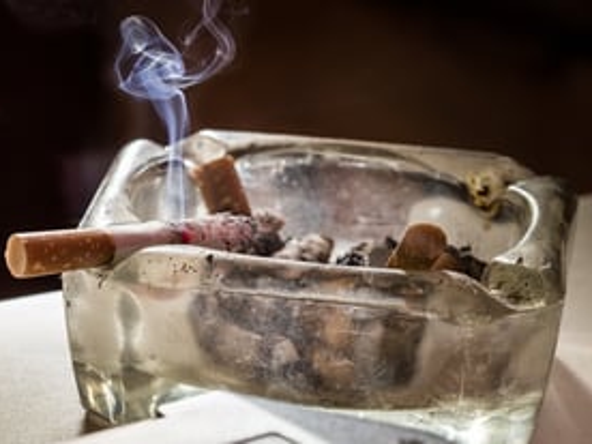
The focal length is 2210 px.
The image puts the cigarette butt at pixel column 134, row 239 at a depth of 41.6 centimeters.
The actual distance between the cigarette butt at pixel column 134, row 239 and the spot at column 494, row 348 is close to 6.9 centimeters.
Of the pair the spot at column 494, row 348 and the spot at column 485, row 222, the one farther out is the spot at column 485, row 222.
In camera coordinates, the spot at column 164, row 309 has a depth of 41.1 centimeters.
